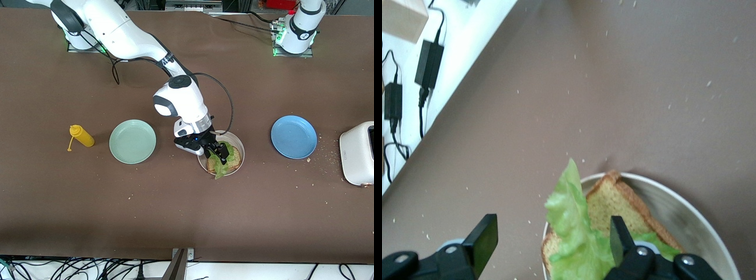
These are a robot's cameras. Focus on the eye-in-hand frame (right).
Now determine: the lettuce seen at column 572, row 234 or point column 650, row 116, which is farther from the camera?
point column 650, row 116
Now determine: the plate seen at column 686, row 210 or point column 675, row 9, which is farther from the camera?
point column 675, row 9
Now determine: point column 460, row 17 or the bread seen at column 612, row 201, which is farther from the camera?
point column 460, row 17
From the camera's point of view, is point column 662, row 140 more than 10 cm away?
yes
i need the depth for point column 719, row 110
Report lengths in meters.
around 0.202 m
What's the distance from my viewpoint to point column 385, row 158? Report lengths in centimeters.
around 70.3 cm
